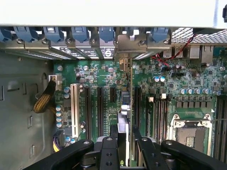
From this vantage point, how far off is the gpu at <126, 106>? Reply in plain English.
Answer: Roughly 14.6 centimeters from the viewpoint.
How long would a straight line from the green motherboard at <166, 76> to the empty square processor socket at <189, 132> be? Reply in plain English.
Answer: Around 10.7 centimeters, point to point.
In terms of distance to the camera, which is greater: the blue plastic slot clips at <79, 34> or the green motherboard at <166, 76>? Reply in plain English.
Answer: The green motherboard.
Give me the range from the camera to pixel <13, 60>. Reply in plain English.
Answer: Estimated at 14.2 centimeters.
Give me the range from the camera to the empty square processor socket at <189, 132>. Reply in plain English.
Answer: 23.9 centimeters, roughly.
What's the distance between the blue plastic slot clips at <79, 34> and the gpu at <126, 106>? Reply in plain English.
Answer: It comes to 8.3 centimeters.
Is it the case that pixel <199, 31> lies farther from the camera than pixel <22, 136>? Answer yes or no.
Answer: no
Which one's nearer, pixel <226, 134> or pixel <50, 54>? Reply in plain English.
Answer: Going with pixel <50, 54>.
